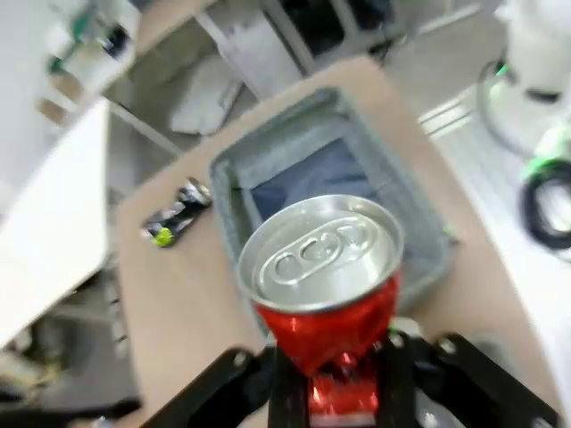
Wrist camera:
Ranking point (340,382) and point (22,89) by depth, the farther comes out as point (22,89).
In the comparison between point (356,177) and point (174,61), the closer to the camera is point (356,177).
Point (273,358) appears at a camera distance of 10.3 centimetres.
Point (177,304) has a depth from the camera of 50.1 centimetres.
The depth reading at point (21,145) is 118.8 centimetres.
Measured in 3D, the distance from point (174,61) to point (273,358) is 269.0 centimetres.
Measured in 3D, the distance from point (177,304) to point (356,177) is 34.6 centimetres.
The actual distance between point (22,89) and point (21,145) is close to 32.6 centimetres.
